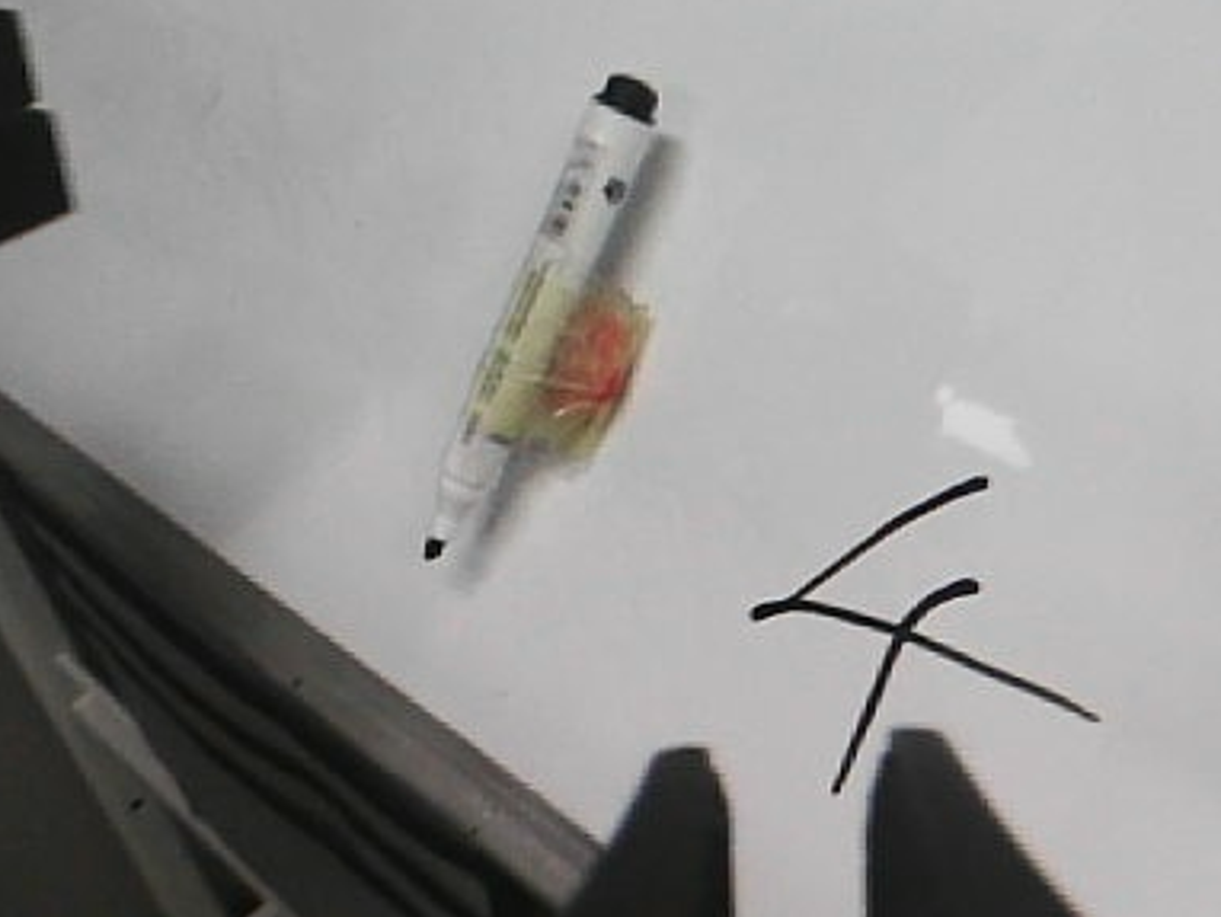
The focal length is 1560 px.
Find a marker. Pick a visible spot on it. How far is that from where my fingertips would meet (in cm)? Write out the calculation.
Where the fingertips would meet: pixel (811, 858), depth ≈ 11.7 cm
Marker: pixel (615, 132), depth ≈ 36.4 cm
Forward = object depth - fingertip depth = 36.4 - 11.7 = 24.7 cm
Right of the fingertips ≈ -4.4 cm
Down from the fingertips ≈ -10.2 cm
Total distance = √(forward² + right² + down²) = √(24.7² + (-4.4)² + (-10.2)²) = 27.1 cm
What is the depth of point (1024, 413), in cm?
32.0
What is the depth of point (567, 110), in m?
0.412
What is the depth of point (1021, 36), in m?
0.330
